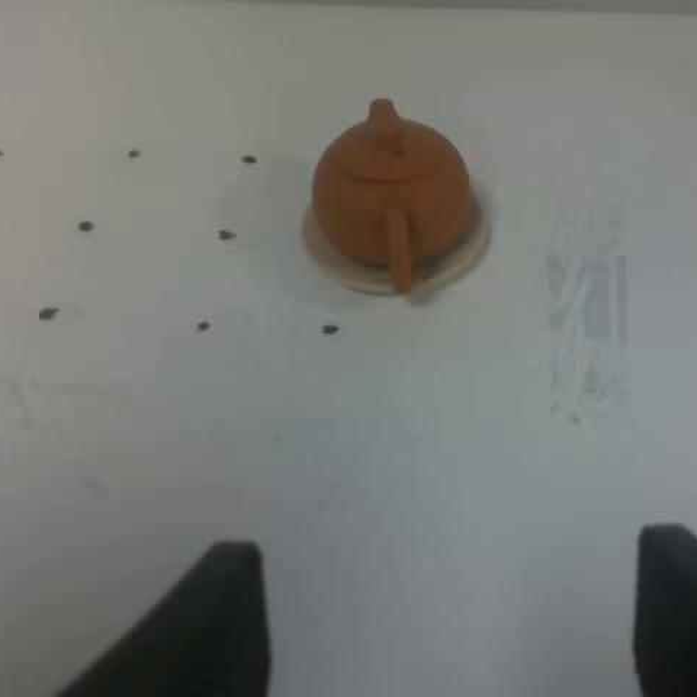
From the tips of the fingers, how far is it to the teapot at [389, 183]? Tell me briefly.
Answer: Distance is 35.2 centimetres.
